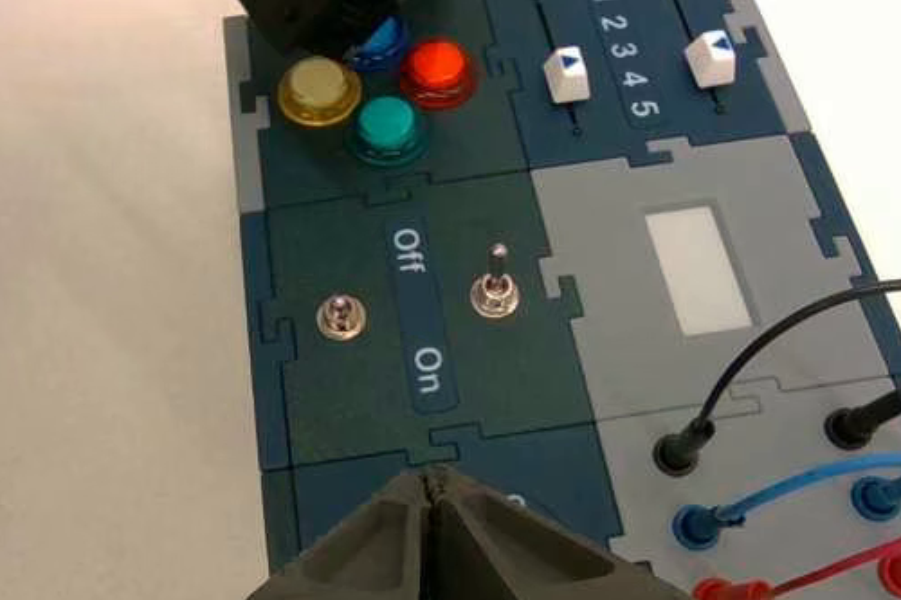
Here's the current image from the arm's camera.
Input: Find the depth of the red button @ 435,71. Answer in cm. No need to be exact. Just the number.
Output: 30
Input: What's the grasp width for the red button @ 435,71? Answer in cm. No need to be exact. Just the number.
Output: 3
